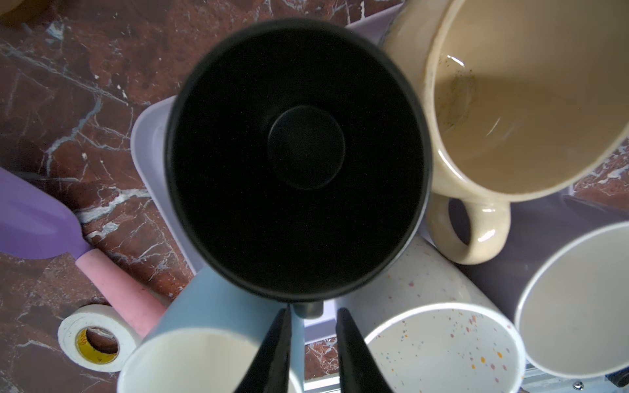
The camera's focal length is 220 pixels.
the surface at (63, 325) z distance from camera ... 8 in
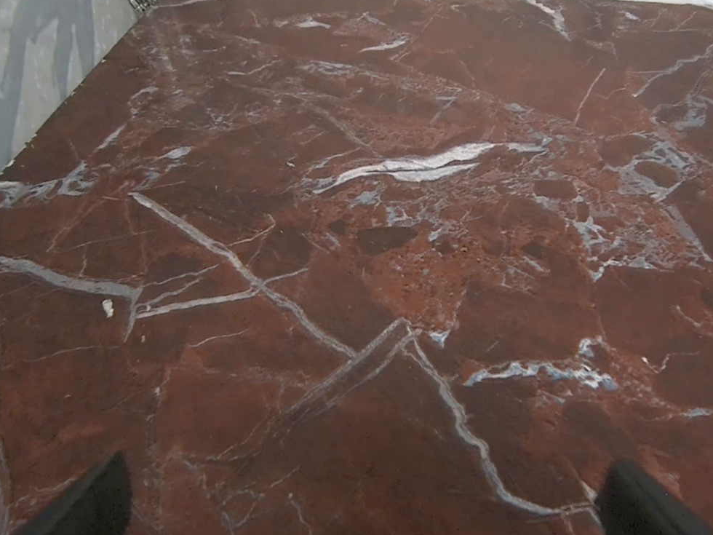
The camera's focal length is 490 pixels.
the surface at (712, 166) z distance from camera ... 10 in
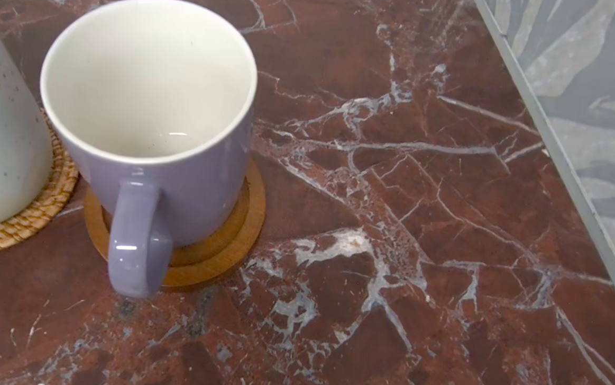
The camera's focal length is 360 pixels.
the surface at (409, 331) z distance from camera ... 8 in
